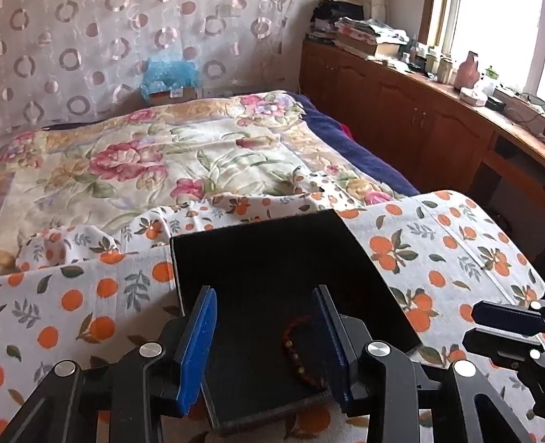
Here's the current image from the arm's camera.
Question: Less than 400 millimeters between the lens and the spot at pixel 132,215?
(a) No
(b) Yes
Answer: a

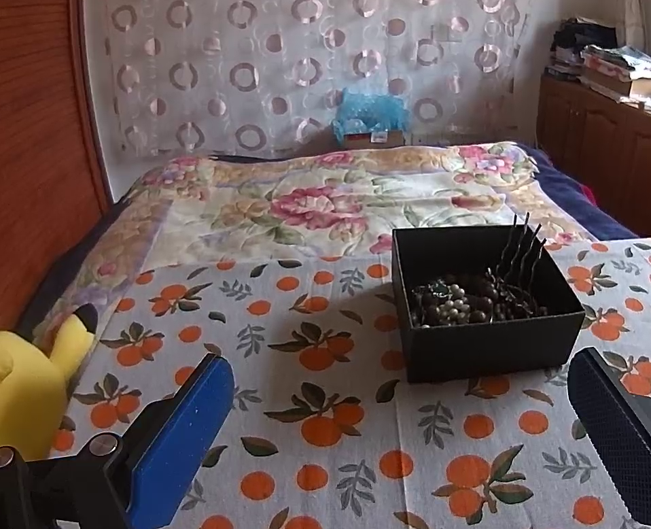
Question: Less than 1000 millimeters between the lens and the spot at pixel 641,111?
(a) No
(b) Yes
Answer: a

